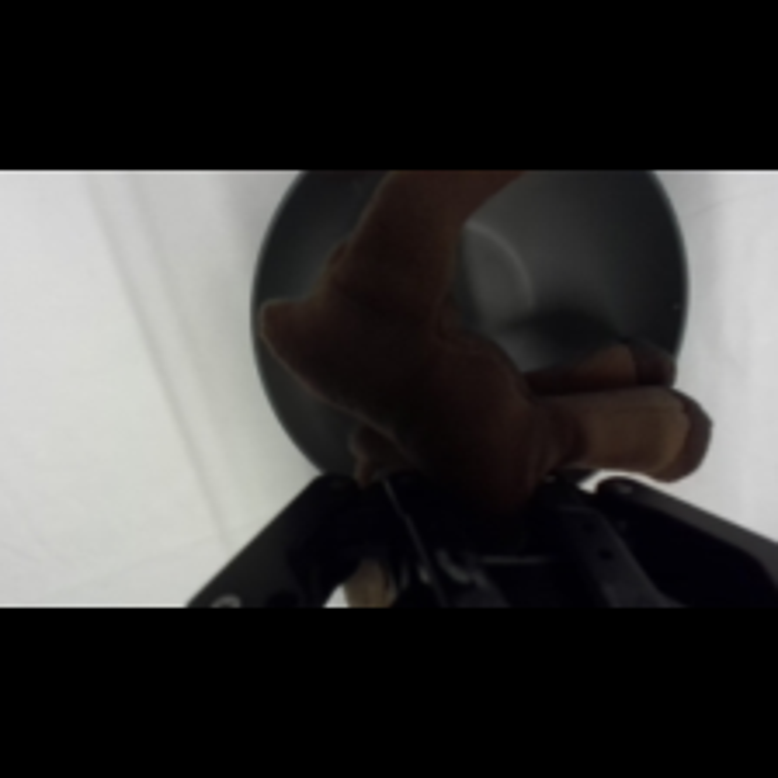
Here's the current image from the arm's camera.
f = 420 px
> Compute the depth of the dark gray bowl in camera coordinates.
19.6 centimeters
